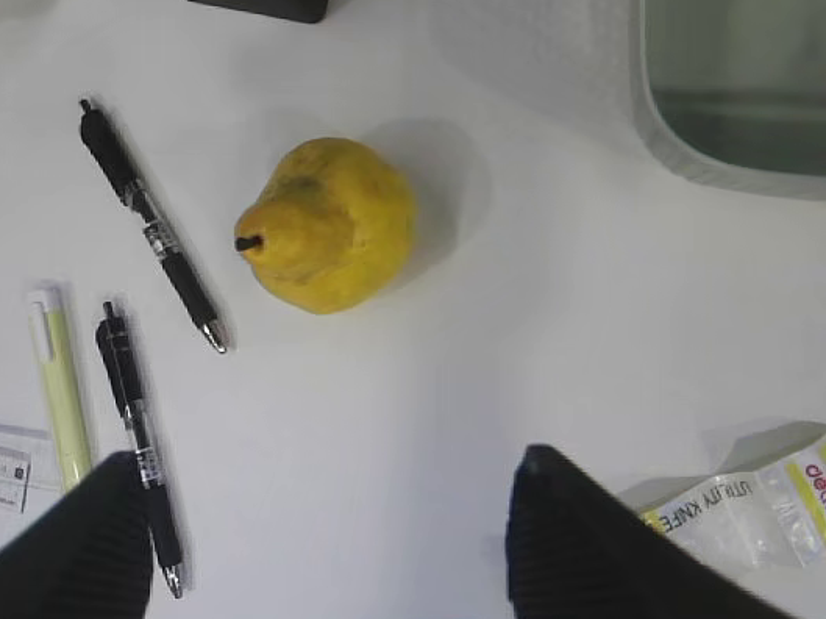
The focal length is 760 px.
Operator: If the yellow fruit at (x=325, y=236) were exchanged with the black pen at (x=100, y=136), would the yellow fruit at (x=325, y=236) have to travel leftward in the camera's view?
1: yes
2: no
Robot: 1: yes
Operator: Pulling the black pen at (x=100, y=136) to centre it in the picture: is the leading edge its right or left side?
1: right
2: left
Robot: 1: right
